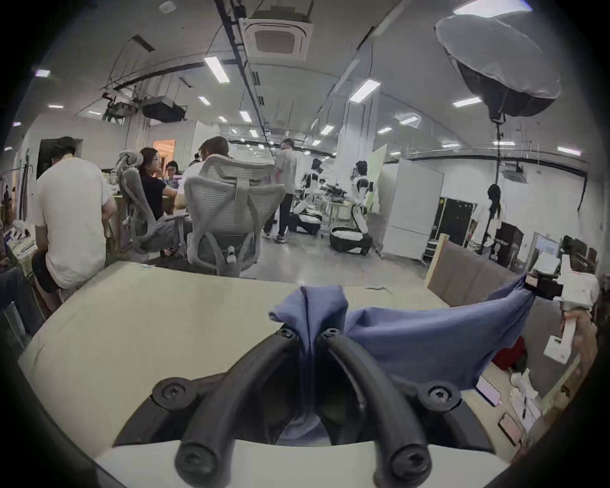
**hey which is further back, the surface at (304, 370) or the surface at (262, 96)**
surface at (262, 96)

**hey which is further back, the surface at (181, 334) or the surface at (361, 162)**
surface at (361, 162)

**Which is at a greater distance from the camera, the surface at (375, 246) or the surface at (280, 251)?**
surface at (375, 246)

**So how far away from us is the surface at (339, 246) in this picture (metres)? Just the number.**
2.90

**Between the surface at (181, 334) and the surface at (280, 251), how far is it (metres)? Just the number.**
2.16

